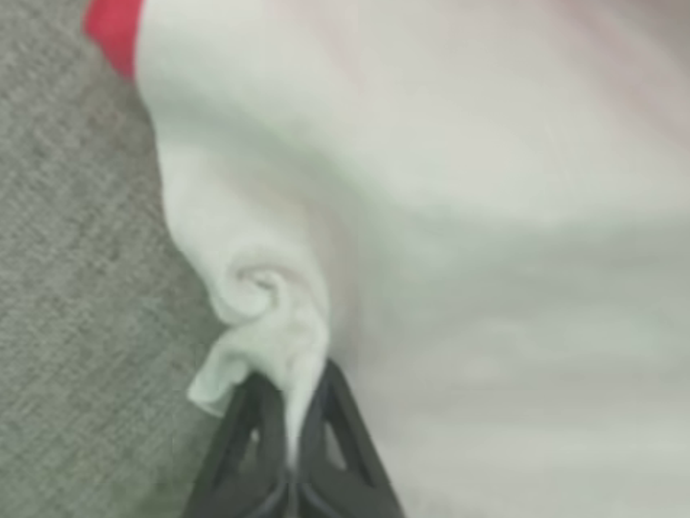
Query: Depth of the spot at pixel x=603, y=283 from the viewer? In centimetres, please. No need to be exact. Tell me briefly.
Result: I'd say 9 cm.
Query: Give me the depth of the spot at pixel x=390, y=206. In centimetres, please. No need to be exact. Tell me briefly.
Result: Roughly 9 cm.
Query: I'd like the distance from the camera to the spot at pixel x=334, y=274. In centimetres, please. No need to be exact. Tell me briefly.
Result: Somewhere near 9 cm.
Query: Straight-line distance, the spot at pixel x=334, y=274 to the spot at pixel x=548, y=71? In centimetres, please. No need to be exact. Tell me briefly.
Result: I get 4 cm.
